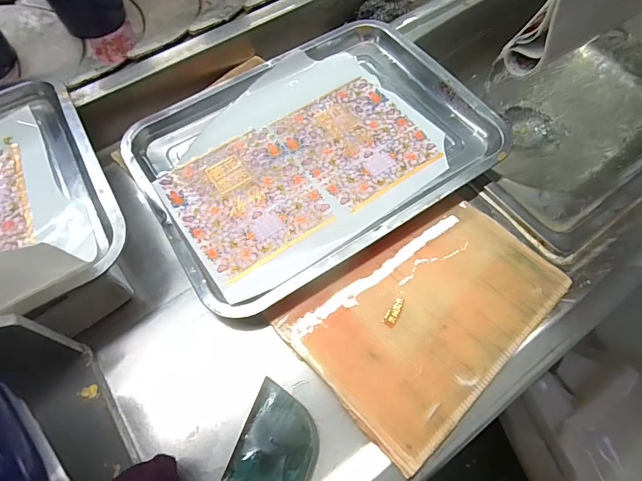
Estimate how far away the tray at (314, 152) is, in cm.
42.1
